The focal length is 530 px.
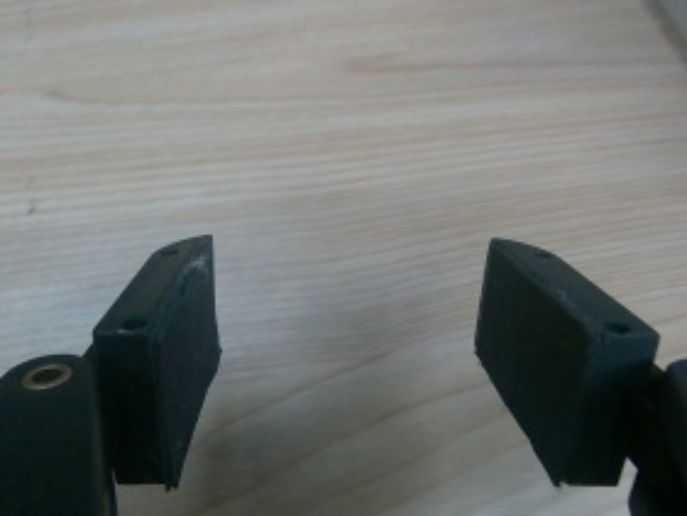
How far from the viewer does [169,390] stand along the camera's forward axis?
7.3 centimetres

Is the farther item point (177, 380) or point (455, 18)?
point (455, 18)

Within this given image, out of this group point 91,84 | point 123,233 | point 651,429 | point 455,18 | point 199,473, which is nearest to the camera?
point 651,429

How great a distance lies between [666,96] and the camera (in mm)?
181

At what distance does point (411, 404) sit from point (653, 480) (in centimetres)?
6.1

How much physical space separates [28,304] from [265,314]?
0.190ft

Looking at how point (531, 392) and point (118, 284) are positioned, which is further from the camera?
point (118, 284)

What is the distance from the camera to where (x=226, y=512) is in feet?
0.360

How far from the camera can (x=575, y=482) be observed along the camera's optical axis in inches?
3.20

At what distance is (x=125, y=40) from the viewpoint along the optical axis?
16.4 centimetres

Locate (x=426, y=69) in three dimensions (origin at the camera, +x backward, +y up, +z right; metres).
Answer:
(-0.174, 0.061, 0.026)

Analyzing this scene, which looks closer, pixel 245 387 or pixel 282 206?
pixel 245 387

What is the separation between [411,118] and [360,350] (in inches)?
2.96

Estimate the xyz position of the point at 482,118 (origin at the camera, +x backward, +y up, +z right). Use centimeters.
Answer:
(-16.7, 4.3, 4.2)

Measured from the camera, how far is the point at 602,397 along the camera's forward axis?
0.076m

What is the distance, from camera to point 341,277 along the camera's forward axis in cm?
13.7

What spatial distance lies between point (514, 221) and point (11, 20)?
16.8cm

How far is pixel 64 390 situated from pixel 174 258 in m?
0.032

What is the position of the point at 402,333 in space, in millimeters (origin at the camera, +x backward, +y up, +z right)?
(-133, -19, 14)

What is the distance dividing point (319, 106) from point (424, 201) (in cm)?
4.4

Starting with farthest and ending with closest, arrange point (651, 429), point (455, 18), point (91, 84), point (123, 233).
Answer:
point (455, 18) → point (91, 84) → point (123, 233) → point (651, 429)

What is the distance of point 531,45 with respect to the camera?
185 millimetres

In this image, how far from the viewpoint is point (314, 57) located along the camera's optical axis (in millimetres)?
170
